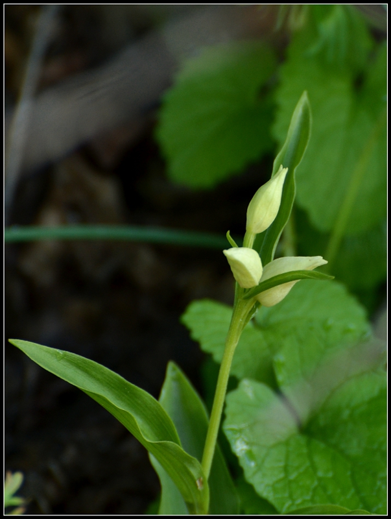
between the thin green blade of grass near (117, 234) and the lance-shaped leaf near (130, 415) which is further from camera the thin green blade of grass
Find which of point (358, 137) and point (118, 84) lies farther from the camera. point (118, 84)
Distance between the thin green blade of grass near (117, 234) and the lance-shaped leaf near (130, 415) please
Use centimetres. 13.8cm
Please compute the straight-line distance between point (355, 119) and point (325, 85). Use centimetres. 2.1cm
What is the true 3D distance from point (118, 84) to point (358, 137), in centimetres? 16.1cm
